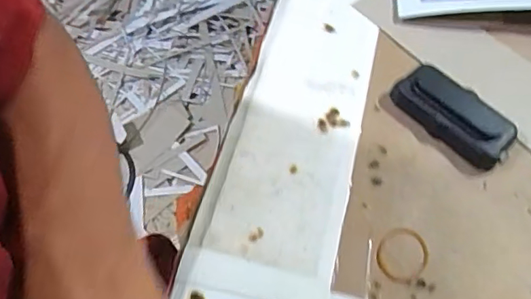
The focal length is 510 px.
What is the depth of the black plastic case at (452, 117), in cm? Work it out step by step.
Edges: (403, 77), (506, 155)
True size ~ 11.1 cm
Size in pixels = sqrt((506 - 403)**2 + (155 - 77)**2) = 129 px
Distance = focal length * true size / size in pixels = 510 * 11.1 / 129 = 43.9 cm
